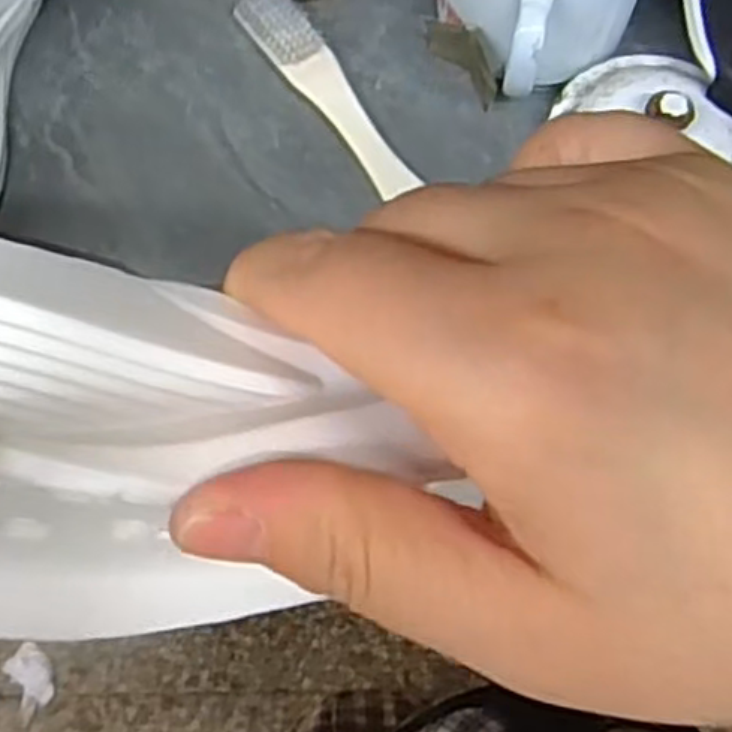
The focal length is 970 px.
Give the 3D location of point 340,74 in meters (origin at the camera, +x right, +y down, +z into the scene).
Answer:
(-0.013, -0.146, 0.476)

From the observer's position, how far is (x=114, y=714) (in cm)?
130.9

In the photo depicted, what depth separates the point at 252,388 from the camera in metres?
0.162

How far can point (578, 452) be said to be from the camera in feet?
0.412

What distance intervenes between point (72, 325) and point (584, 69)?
37.7 cm

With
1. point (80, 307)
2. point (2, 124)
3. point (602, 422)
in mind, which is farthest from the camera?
point (2, 124)

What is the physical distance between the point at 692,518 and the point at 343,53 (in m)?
0.410

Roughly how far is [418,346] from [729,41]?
1.220 feet

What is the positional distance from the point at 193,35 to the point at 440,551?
42.1cm

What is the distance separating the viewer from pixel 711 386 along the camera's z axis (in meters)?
0.126

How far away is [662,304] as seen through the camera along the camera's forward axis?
0.423 feet

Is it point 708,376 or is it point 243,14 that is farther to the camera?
point 243,14

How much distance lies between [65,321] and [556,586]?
0.084 metres

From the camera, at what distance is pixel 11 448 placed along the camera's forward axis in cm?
13.7

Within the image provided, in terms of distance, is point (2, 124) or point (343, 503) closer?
point (343, 503)

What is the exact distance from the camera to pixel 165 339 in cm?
16.1

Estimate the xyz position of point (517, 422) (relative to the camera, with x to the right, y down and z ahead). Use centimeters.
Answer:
(2.0, 0.7, 12.7)

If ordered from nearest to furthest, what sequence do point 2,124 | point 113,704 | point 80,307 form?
point 80,307 → point 2,124 → point 113,704

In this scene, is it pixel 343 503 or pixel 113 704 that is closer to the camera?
pixel 343 503

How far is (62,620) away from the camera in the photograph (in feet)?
0.688

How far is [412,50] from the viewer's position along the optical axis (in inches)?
19.41

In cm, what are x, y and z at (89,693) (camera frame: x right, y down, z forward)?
(-36.1, 42.4, 131.8)

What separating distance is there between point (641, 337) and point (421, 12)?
42.1cm
